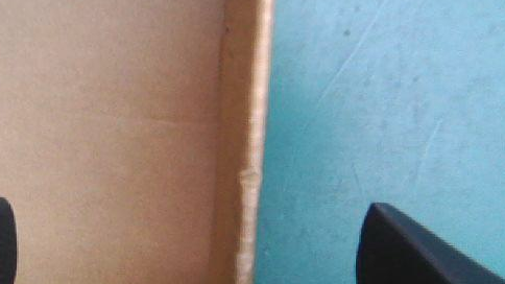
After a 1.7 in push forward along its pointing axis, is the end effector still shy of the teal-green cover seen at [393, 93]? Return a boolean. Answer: true
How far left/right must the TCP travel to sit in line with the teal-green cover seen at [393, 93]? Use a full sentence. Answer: In the left-right direction, the teal-green cover seen at [393, 93] is displaced from the claw by 7.9 cm to the right.
